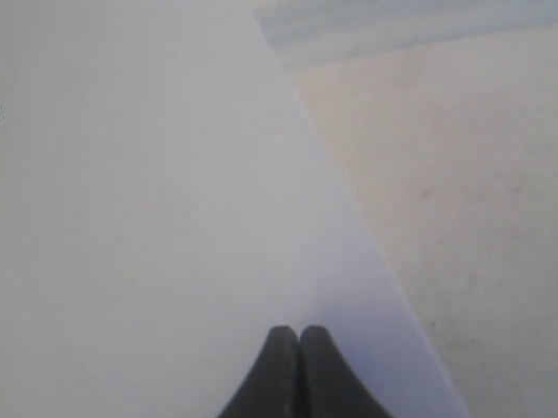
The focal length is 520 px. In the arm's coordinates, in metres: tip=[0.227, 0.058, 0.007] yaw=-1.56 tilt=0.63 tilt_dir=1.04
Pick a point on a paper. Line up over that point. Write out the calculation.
Paper: at (155, 213)
Going straight down, the gripper lands at: (306, 370)
Gap right in the picture ≈ -0.052 m
Gap up in the picture ≈ 0.036 m
Picture right, in the arm's axes = (cos(yaw), sin(yaw)) = (cos(-1.56), sin(-1.56)) = (0.011, -1.000)
Picture up, in the arm's axes = (-sin(yaw), cos(yaw)) = (1.000, 0.011)
Move = gap right × picture right + gap up × picture up = -0.052 × (0.011, -1.000) + 0.036 × (1.000, 0.011) = (0.035, 0.052) m
Goal = tip + move = (0.227, 0.058) + (0.035, 0.052) = (0.262, 0.110) m
Length of the move = √(0.035² + 0.052²) = 0.063 m
Already lined up (within 0.02 m)? 0.063 ≥ 0.02, so no
